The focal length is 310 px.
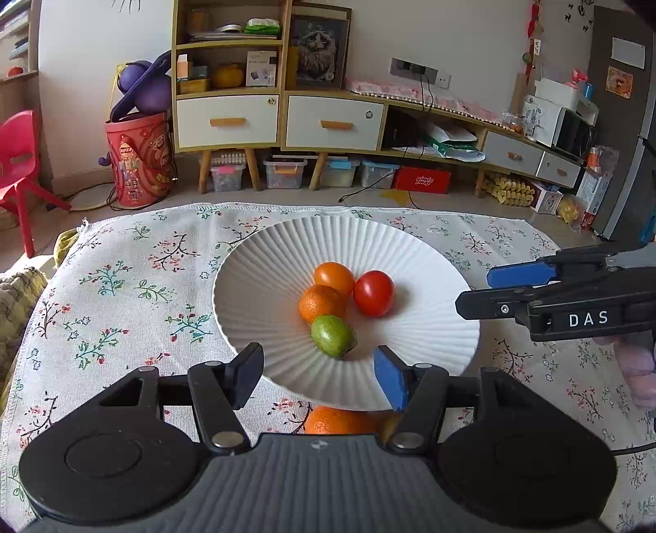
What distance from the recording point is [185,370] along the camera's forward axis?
7.97 inches

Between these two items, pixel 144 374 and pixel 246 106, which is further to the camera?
pixel 246 106

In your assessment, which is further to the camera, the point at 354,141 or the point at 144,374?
the point at 354,141

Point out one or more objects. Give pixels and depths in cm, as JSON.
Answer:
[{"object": "white ribbed plate", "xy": [262, 287], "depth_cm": 24.9}, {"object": "smooth orange fruit", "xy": [333, 276], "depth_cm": 25.6}, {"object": "floral tablecloth", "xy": [122, 287], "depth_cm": 24.9}, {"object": "red tomato", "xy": [373, 292], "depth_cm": 24.4}, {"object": "red bucket", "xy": [139, 158], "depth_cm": 90.4}]

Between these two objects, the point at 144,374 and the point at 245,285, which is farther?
the point at 245,285

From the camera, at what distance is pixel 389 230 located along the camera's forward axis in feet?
0.998

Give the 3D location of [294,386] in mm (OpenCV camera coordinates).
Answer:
(-14, 59, 166)

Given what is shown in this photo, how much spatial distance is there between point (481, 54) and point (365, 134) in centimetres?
90.8

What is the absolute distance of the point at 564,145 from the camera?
1.198 meters

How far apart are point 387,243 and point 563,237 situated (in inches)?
65.35

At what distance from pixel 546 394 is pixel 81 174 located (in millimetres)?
1702

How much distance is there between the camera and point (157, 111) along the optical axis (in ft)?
2.842

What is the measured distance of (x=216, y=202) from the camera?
1.076 m

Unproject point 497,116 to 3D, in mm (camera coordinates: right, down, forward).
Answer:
(886, -816, 1164)

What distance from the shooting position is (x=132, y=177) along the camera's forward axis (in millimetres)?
936

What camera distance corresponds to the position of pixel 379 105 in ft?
3.252

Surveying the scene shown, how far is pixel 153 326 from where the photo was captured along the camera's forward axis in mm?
224

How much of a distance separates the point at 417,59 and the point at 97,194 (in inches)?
62.35
